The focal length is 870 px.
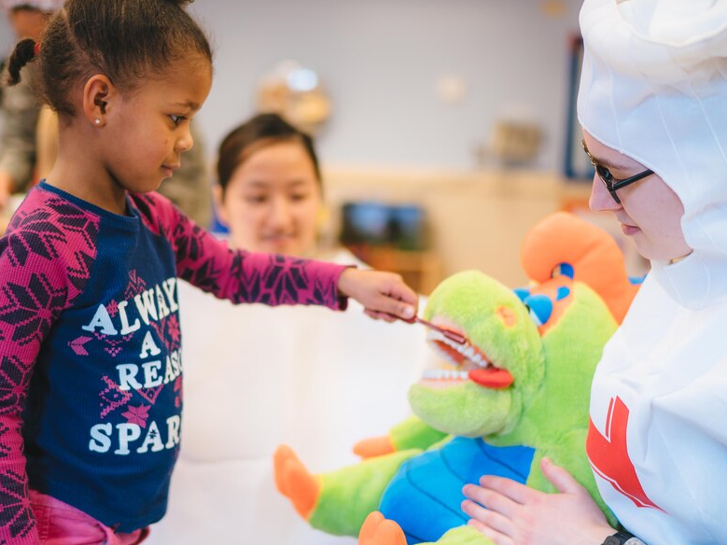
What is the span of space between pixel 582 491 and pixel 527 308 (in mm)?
238

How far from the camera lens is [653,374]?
2.72 ft

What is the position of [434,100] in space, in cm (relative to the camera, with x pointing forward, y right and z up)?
(554, 45, 109)

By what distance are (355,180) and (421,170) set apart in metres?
0.44

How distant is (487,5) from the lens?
5386mm

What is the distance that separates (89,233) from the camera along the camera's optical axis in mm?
965

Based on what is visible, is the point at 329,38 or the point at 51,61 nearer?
the point at 51,61

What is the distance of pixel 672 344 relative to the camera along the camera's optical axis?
837 millimetres

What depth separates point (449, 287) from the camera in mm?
1059

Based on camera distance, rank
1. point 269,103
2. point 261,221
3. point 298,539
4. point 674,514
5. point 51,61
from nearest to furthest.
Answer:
point 674,514
point 51,61
point 298,539
point 261,221
point 269,103

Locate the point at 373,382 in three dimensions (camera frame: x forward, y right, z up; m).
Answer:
(1.52, 0.02, -0.19)

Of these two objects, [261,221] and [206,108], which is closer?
[261,221]

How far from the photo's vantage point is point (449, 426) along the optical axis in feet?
3.33

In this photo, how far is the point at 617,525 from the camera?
3.10 feet

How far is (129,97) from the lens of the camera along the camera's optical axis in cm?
97

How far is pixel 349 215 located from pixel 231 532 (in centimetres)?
400

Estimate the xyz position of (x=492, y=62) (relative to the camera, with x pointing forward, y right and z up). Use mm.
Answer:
(5386, 795, 1296)

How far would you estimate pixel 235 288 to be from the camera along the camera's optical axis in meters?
1.24

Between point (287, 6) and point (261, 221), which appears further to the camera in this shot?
point (287, 6)

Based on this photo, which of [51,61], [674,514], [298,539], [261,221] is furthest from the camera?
[261,221]

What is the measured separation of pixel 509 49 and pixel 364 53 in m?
0.94

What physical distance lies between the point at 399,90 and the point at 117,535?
4.80m

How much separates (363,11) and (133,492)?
5.01m
